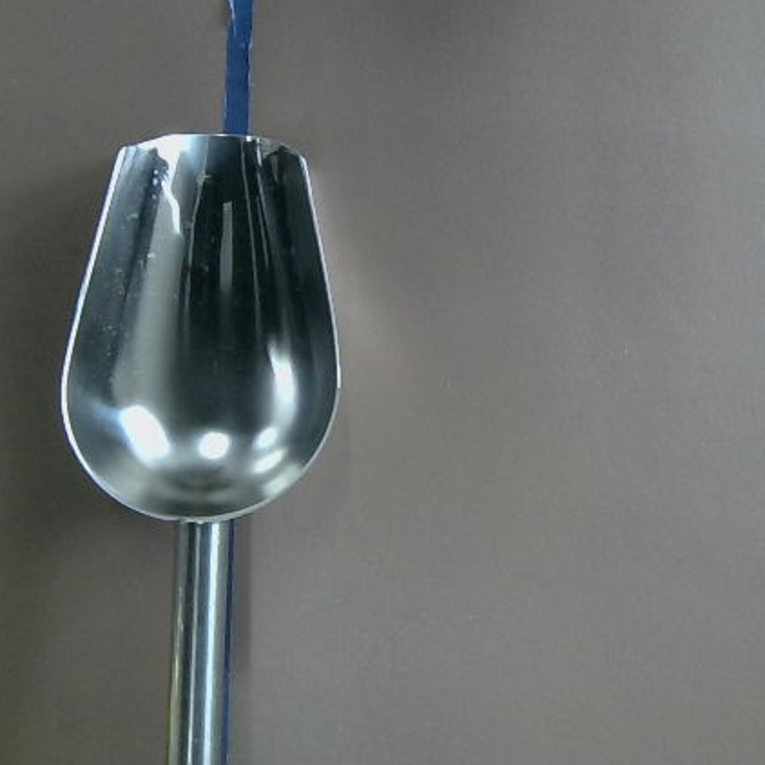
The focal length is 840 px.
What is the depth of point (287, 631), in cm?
34.7
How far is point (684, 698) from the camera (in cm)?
35.0
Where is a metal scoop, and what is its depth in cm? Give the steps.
Location: (200, 383)
Endpoints: (66, 421), (304, 469)
Span in pixels = √((304 − 66)² + (469 − 421)²) = 243 px
Physical span ≈ 8.6 cm
Distance = focal length × physical span / span in pixels = 840 × 8.6 / 243 = 29.7 cm
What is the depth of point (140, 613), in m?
0.346
